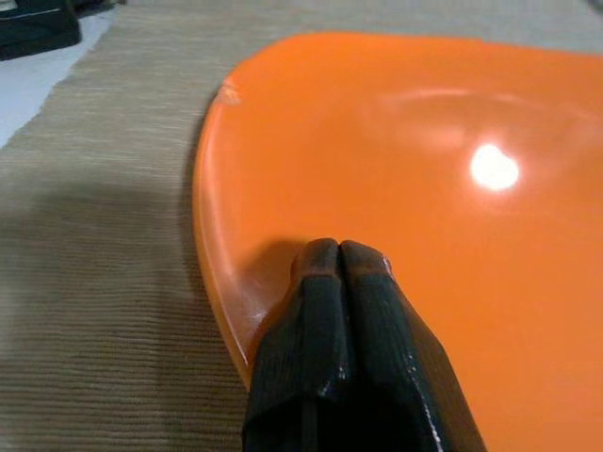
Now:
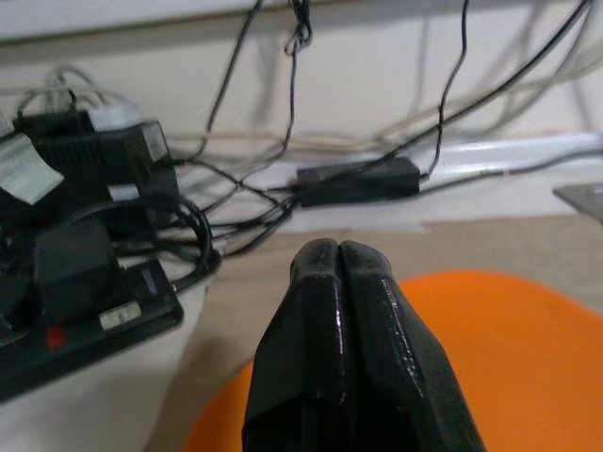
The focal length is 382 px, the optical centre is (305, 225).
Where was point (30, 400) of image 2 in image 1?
out of view
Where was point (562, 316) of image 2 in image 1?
[515, 51]
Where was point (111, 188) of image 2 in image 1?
out of view
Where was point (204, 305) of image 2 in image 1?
[111, 26]
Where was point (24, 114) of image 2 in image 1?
out of view
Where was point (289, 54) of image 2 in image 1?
out of view
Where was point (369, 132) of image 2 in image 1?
out of view
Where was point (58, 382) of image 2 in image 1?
out of view
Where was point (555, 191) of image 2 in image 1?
out of view
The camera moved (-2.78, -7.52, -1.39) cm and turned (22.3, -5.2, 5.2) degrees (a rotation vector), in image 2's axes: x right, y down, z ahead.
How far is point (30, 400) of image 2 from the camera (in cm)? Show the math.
Match in image 1: out of view, so can't triangulate
Depth by eye ≈ 23.7 cm
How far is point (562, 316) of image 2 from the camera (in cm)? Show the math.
Match in image 1: (515, 51)
Lens distortion: small
Corrected for the turn = (515, 51) rotated by (-22.3, 5.2, -5.2) degrees = (529, 188)
Disparity in y = 188 − 316 = -128 px
Pixels from centre = 188 − 225 = -37 px
Depth = (focal length × move down − pixels from centre × move ahead) ÷ disparity = (382 × (-7.52) − (-37) × (-1.39)) ÷ (-128) = (-2872.64 − 51.43) ÷ (-128) = -2924.07 ÷ (-128) = 22.8 cm
